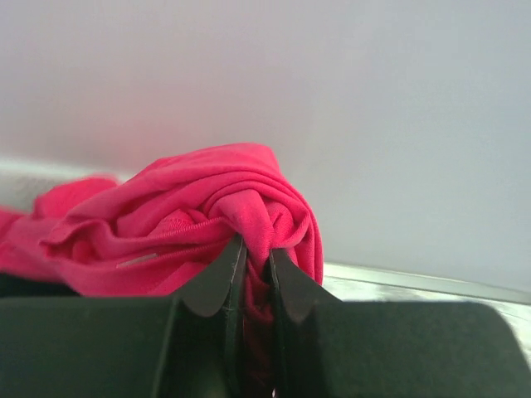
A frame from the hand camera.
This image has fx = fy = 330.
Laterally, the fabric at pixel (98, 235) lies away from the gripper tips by 8 centimeters to the left.
